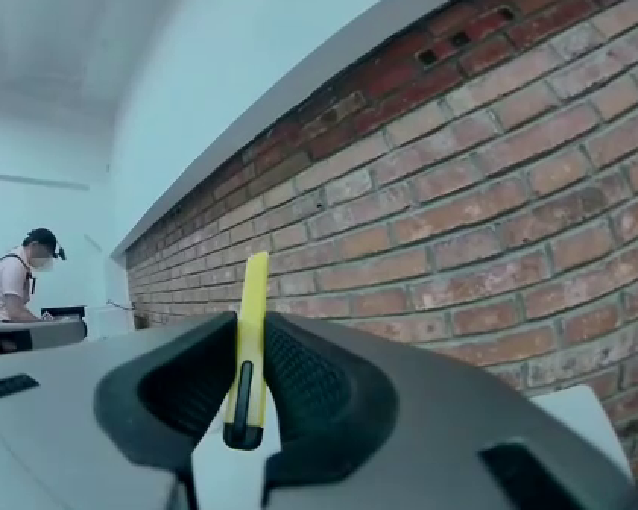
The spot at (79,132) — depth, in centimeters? 124.0 cm
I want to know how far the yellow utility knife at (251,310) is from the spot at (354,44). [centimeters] 48.0 cm
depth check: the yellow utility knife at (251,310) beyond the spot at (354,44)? No
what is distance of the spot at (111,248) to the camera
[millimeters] 1359 mm
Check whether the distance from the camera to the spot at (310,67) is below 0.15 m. No
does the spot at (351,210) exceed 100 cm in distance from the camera No
